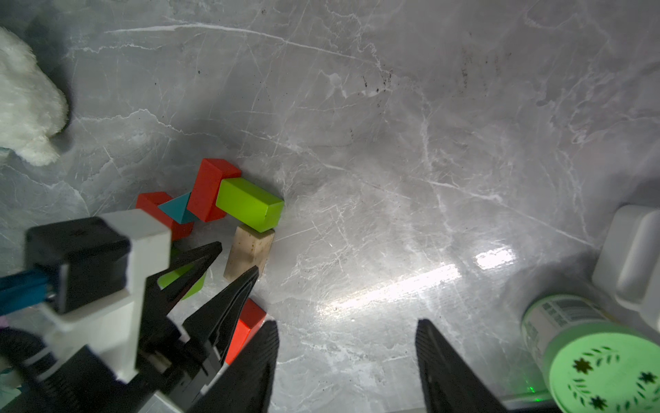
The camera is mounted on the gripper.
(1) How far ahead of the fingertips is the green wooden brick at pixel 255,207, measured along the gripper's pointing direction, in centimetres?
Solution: 14.1 cm.
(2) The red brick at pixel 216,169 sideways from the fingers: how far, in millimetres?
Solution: 127 mm to the left.
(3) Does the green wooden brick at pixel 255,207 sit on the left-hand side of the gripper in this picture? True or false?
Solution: True.
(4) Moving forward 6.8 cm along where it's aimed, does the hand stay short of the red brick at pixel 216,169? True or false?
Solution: True.
